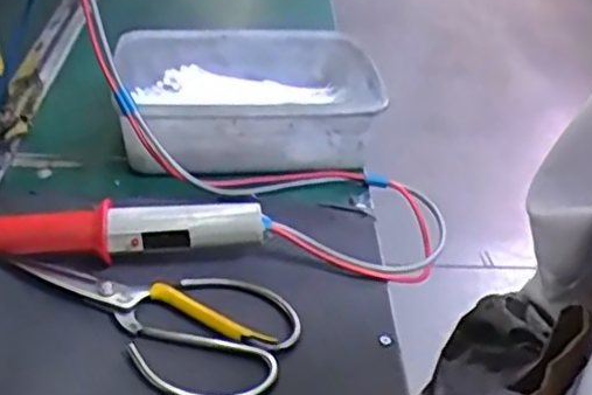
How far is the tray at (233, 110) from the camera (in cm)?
66.9
